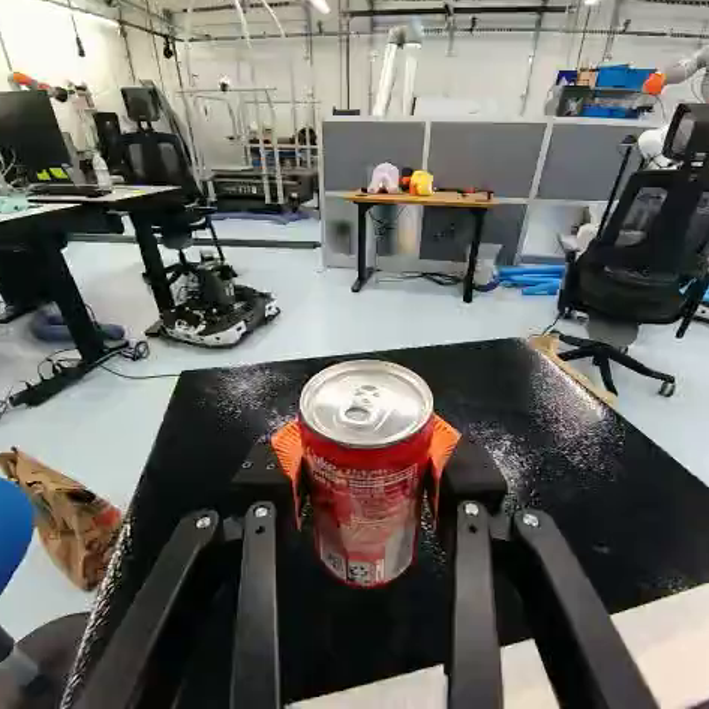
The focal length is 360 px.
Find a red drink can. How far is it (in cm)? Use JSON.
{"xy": [364, 408], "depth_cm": 14.8}
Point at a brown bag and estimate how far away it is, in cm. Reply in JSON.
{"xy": [77, 522], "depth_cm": 85.3}
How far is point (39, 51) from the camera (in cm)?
543.2
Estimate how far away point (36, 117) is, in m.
1.52
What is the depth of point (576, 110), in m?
2.49
